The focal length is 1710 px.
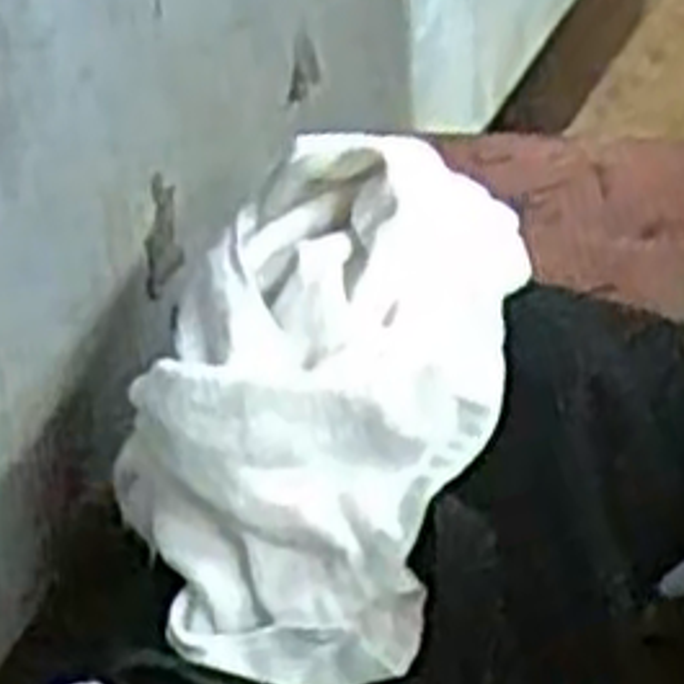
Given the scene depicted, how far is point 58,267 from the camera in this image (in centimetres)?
78.0

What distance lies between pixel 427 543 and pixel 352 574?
3.3 centimetres

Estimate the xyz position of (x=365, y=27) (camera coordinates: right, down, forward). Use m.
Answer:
(0.016, -0.207, 1.117)

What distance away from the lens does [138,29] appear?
79.7 cm

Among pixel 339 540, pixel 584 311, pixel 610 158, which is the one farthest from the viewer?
pixel 610 158

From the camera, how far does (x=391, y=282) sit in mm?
728

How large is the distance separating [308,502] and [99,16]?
0.241 m

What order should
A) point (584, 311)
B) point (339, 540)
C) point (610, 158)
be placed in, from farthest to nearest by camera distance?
point (610, 158) → point (584, 311) → point (339, 540)

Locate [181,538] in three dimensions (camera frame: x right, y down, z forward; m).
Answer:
(-0.067, 0.081, 0.718)

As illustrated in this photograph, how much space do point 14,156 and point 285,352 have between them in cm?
14.8

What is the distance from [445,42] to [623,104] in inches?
6.28

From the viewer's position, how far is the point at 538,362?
753 mm

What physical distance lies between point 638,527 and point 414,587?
0.381 ft

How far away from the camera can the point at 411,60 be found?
115.7 cm

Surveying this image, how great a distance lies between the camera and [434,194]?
0.740 m

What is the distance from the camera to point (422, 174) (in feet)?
2.426

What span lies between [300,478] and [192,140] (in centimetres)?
22.2

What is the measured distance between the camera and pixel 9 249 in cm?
74.6

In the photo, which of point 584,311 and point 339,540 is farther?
point 584,311

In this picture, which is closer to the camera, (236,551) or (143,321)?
(236,551)

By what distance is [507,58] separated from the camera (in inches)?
51.00

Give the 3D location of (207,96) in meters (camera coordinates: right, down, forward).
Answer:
(-0.067, -0.123, 0.853)
